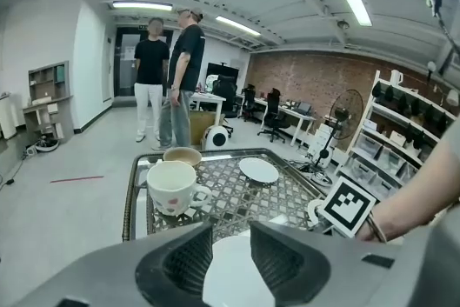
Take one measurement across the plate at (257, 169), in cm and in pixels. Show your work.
Actual size: about 16.0 cm
Opposite edges: (239, 162), (278, 178)
Apparent size = sqrt((278 - 239)^2 + (178 - 162)^2) = 42 px
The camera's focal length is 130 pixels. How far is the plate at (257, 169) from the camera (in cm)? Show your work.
Distance from the camera = focal length * actual size / apparent size = 130 * 16.0 / 42 = 49.5 cm
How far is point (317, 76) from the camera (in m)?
2.641
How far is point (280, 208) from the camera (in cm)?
36.4
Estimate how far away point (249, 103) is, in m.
3.940
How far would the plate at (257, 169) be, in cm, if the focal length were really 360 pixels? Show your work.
Distance from the camera = focal length * actual size / apparent size = 360 * 16.0 / 42 = 137.1 cm
